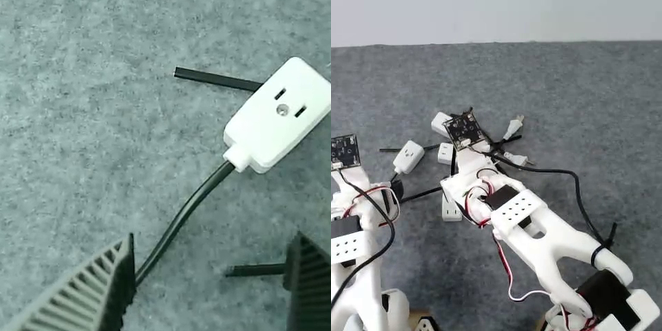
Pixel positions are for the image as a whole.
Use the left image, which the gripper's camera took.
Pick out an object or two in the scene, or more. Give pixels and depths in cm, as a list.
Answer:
- corded socket (283, 114): 15.4 cm

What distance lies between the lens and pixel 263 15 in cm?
18.5

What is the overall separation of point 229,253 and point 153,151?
5.5 cm

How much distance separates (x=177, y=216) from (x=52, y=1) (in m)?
0.114

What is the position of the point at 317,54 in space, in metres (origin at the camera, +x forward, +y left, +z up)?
(0.183, -0.071, 0.051)

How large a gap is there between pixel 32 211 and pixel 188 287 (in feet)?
0.241

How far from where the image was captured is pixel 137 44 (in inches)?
7.10

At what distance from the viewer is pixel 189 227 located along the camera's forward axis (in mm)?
165

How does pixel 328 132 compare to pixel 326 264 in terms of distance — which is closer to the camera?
pixel 326 264

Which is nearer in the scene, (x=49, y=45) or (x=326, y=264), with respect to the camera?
(x=326, y=264)

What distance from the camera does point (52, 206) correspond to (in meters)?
0.167

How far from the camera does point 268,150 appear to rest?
0.149 metres

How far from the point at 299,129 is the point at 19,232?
0.399 ft

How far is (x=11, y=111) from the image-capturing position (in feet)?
0.568

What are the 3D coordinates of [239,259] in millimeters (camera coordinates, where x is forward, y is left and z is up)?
(164, -31, -40)

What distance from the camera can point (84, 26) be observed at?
181mm

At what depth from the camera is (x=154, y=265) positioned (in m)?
0.158
